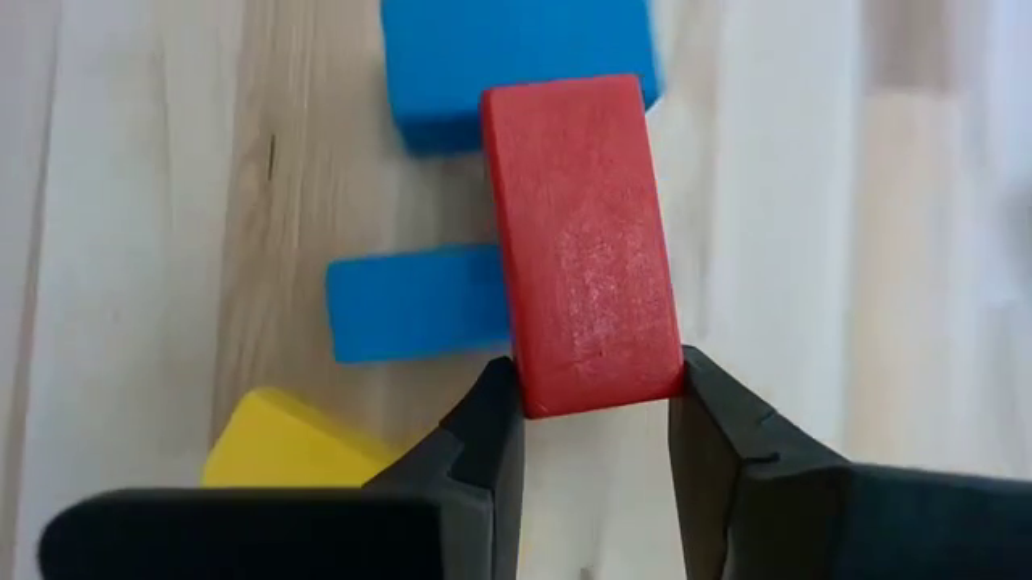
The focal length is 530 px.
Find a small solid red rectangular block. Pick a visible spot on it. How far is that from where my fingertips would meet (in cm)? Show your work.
Where the fingertips would meet: pixel (574, 382), depth ≈ 10.9 cm
Small solid red rectangular block: pixel (597, 340), depth ≈ 9.1 cm
Ahead = object depth - fingertip depth = 9.1 - 10.9 = -1.8 cm
Right of the fingertips ≈ 0.2 cm
Down from the fingertips ≈ -1.0 cm
Straight-line distance = sqrt(ahead^2 + right^2 + down^2) = sqrt((-1.8)^2 + 0.2^2 + (-1.0)^2) = 2.1 cm
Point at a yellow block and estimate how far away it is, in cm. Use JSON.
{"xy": [284, 448], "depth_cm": 12.2}
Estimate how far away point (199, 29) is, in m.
0.136
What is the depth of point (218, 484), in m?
0.120
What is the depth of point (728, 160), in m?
0.151
